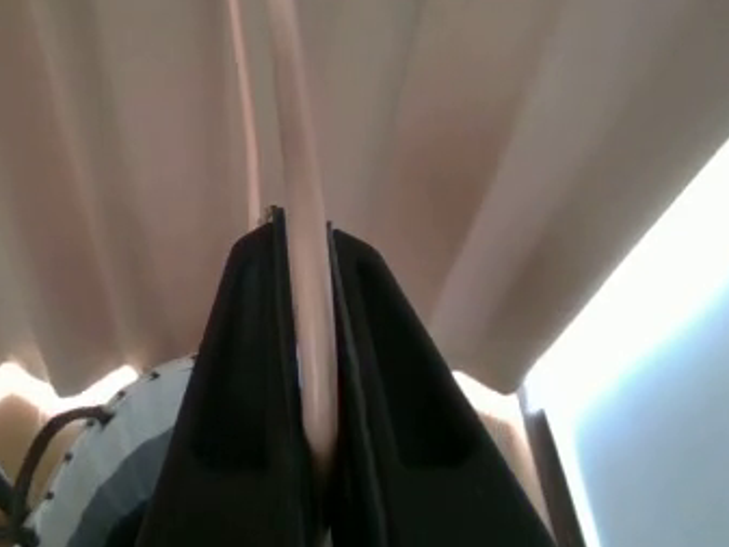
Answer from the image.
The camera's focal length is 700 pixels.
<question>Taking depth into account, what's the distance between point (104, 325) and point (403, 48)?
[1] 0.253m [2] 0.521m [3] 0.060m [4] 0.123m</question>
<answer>2</answer>
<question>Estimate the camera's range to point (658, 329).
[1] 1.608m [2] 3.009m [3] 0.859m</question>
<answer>3</answer>
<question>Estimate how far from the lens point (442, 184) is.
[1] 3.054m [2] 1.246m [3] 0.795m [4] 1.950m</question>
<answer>3</answer>
